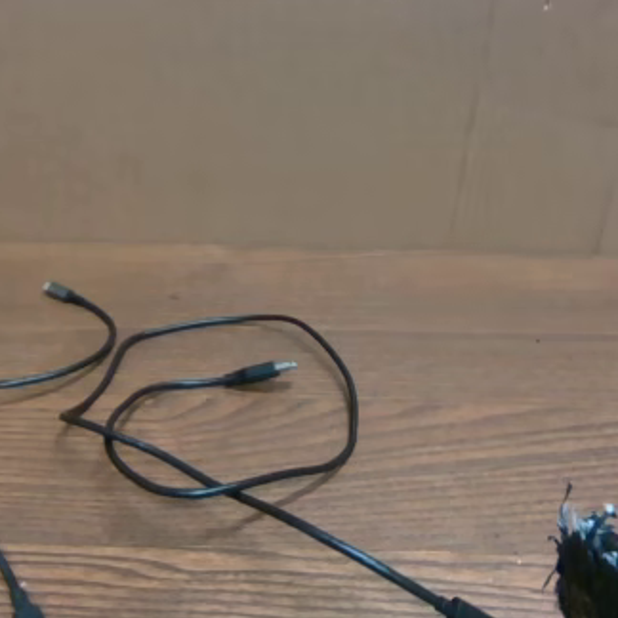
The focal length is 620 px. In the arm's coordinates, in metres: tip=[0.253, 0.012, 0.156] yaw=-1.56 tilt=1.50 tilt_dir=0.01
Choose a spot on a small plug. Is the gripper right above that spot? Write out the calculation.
Small plug: at (269, 369)
Spot straight below the gripper: below the image
Gap right in the image ≈ 0.004 m
Gap up in the image ≈ 0.284 m
Image right, in the arm's axes = (cos(yaw), sin(yaw)) = (cos(-1.56), sin(-1.56)) = (0.011, -1.000)
Image up, in the arm's axes = (-sin(yaw), cos(yaw)) = (1.000, 0.011)
Move = gap right · image right + gap up · image up = 0.004 · (0.011, -1.000) + 0.284 · (1.000, 0.011) = (0.284, -0.001) m
Goal = tip + move = (0.253, 0.012) + (0.284, -0.001) = (0.537, 0.011) m
Distance to move = √(0.284² + (-0.001)²) = 0.284 m
Lined up (within 0.02 m)? 0.284 ≥ 0.02, so no
